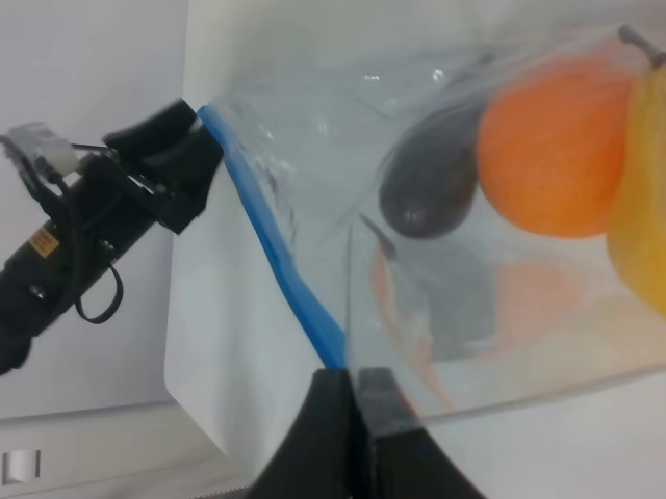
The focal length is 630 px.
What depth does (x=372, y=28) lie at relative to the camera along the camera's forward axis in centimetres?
49.3

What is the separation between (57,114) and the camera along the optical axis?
2.906ft

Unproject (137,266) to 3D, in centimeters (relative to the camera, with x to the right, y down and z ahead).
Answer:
(-30.9, 2.5, 99.7)

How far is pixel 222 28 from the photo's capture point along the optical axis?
28.66 inches

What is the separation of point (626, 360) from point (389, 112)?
0.825 feet

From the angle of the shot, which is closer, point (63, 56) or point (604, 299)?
point (604, 299)

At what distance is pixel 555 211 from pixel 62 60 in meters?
0.774

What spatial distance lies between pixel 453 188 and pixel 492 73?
76 millimetres

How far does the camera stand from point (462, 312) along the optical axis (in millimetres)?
437

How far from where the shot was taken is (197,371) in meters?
0.872

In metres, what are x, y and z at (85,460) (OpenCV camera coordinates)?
(-0.611, 0.515, 1.571)

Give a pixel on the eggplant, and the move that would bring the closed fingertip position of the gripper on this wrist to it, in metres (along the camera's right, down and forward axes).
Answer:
(432, 187), offset (0.060, -0.071, 0.290)

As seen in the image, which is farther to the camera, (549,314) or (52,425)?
(52,425)

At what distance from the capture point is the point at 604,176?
274mm

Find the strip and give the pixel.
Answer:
(282, 260)

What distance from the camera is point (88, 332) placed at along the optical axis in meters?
0.988

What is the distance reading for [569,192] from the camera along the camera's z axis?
284 mm

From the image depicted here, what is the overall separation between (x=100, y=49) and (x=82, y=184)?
53.2 cm

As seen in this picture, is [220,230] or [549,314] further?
[220,230]
